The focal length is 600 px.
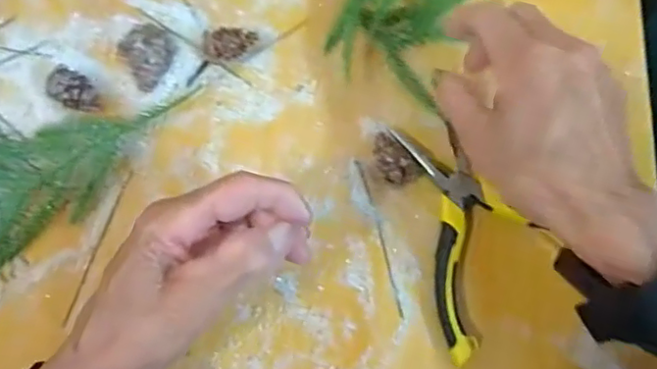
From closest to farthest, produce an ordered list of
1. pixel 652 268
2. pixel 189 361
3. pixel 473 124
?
pixel 652 268 < pixel 473 124 < pixel 189 361

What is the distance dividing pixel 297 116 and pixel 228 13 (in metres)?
0.09

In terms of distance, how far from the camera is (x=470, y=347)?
34.9 centimetres

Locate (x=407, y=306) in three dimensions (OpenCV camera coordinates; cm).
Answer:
(4.8, 7.4, 36.1)

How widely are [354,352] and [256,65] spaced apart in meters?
0.19

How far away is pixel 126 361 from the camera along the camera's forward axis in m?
0.26

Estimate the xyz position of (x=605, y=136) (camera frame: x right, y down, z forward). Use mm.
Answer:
(129, -22, 277)

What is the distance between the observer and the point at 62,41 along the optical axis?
391 millimetres

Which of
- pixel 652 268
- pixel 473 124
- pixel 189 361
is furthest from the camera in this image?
pixel 189 361

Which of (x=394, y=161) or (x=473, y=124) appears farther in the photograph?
(x=394, y=161)

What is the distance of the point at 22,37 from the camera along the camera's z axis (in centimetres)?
39.2

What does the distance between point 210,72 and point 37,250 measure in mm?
153

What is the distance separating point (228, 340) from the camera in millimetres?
354

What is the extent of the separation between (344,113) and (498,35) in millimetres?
116

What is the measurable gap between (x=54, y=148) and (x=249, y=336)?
0.552 feet

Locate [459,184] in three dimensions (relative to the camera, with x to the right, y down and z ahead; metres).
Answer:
(0.081, 0.000, 0.368)

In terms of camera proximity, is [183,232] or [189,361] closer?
[183,232]

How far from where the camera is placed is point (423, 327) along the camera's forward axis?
36.0 centimetres

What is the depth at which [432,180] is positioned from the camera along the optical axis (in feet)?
1.22

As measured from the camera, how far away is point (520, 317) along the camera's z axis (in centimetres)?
35.8

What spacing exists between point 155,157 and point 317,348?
15.4 cm

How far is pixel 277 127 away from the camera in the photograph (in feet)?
1.26

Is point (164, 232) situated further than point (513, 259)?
No
